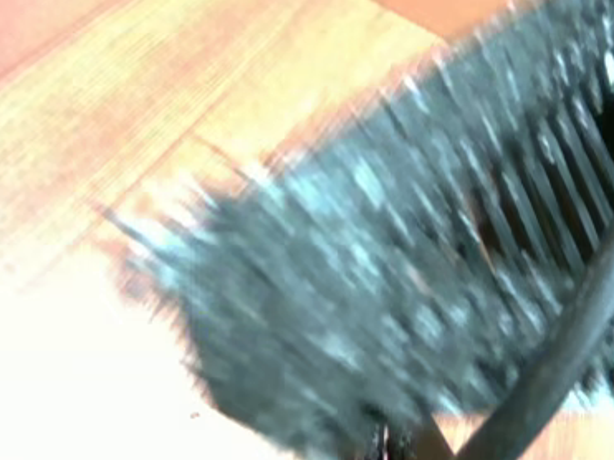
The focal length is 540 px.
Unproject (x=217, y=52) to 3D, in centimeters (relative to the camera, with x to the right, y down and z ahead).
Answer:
(-10.0, -20.7, 64.6)

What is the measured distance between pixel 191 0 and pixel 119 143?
23.7 cm

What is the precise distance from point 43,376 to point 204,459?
0.440 ft

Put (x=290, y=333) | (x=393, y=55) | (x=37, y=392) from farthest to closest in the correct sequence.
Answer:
(x=393, y=55) → (x=37, y=392) → (x=290, y=333)

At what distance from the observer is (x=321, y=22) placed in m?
0.716

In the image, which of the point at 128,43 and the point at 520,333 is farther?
the point at 128,43

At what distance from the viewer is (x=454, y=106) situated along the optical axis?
0.180ft

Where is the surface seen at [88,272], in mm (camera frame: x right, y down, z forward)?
(-179, 35, 482)

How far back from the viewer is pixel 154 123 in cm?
57.5

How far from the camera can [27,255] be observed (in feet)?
1.577

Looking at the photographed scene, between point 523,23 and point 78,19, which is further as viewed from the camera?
point 78,19

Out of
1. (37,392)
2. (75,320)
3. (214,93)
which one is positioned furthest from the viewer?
(214,93)

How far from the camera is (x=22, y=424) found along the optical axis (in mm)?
416

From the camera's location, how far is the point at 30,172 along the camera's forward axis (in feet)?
1.707

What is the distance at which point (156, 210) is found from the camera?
0.523 metres

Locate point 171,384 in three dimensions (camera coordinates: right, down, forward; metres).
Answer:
(-0.104, 0.122, 0.446)

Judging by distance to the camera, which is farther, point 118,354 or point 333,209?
point 118,354

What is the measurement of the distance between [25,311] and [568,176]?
1.550 feet

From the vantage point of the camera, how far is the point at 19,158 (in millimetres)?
526

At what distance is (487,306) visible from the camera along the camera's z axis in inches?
2.01

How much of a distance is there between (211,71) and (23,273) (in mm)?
290

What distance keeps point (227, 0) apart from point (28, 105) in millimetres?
273

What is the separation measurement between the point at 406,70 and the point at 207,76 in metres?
0.258
